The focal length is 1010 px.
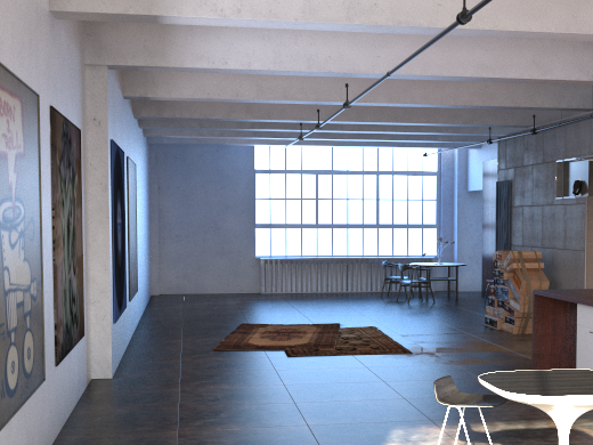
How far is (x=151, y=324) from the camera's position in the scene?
57.2 ft

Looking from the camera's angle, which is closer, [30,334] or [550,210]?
[30,334]

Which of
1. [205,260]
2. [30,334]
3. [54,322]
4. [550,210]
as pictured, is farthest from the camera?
[205,260]

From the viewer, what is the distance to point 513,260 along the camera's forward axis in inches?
617

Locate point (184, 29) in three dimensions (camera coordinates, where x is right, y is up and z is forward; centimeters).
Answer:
(-122, 213, 1153)

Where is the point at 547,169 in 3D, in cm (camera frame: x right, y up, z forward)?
(408, 87, 1620)

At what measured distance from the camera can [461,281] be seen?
81.7 ft

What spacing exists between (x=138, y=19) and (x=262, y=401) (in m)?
3.76

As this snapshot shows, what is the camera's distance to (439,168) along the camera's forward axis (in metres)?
25.3

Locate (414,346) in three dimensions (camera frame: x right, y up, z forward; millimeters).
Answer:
(1664, -1747, 14115)

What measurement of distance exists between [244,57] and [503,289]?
6.64 meters

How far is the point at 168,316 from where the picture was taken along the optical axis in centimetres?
1885

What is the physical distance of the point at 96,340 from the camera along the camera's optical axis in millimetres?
11533

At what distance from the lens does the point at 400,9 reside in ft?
29.1

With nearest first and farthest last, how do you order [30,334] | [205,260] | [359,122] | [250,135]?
[30,334]
[359,122]
[250,135]
[205,260]

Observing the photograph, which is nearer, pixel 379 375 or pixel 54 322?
pixel 54 322

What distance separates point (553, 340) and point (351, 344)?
136 inches

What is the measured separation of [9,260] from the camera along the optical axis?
638 cm

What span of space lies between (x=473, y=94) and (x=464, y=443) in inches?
313

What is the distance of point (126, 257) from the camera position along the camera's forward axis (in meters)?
14.1

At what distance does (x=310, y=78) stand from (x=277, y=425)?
6.97 m

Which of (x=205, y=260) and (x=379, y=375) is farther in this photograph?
(x=205, y=260)

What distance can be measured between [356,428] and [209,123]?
37.1 ft
